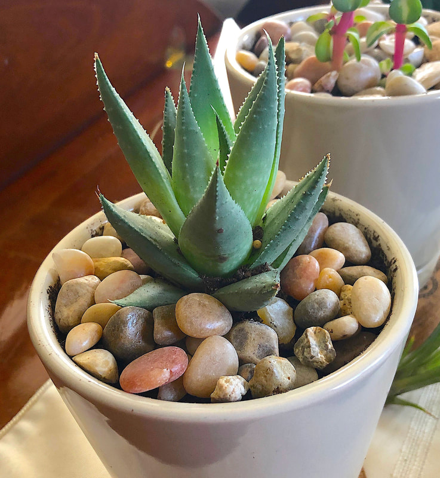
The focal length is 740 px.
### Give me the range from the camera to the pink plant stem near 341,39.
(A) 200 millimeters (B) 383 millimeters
(B) 383 millimeters

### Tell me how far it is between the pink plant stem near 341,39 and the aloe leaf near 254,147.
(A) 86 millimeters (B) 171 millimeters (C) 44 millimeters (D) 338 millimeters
(B) 171 millimeters

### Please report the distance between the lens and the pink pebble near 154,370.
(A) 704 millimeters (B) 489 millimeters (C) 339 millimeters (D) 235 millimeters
(D) 235 millimeters

